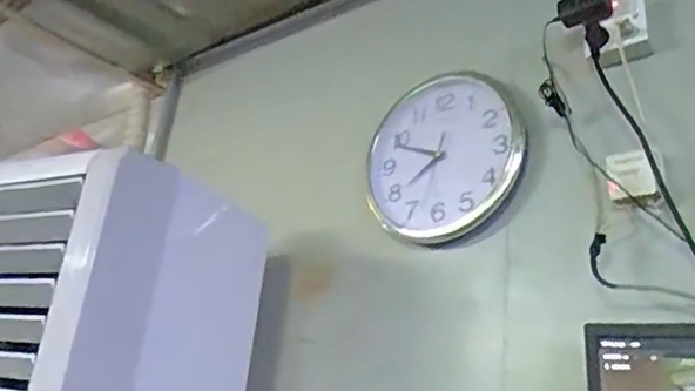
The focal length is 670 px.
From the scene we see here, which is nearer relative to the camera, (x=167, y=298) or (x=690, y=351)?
(x=690, y=351)

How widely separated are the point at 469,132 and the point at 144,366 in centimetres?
73.0

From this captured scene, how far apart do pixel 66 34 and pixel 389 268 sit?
35.25 inches

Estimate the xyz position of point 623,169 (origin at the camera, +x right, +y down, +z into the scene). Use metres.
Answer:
(0.355, -0.034, 0.874)

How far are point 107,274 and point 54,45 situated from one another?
77.5 cm

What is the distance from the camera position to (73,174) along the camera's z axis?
2.940 feet

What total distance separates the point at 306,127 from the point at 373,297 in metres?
0.680

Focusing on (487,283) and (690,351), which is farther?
(487,283)

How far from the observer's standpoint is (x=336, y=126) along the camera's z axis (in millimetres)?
1715

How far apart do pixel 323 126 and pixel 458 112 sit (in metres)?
0.688

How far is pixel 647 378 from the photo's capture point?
0.754 m

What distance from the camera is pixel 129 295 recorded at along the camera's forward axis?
104.4cm

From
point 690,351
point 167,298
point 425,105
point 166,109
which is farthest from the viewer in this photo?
point 166,109

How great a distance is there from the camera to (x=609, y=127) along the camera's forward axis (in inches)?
40.90

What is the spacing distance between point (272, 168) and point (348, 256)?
2.118ft

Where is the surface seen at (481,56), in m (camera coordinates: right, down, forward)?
(0.226, -0.234, 1.127)

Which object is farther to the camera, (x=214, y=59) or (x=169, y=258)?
(x=214, y=59)

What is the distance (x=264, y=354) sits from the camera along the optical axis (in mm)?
1255

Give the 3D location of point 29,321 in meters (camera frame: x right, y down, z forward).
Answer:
(-0.414, 0.164, 0.863)

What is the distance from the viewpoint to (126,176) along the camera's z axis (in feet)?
3.016

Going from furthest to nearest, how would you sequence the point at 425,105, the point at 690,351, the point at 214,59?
the point at 214,59, the point at 425,105, the point at 690,351

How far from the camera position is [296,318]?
4.088 feet

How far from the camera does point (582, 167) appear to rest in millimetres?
911
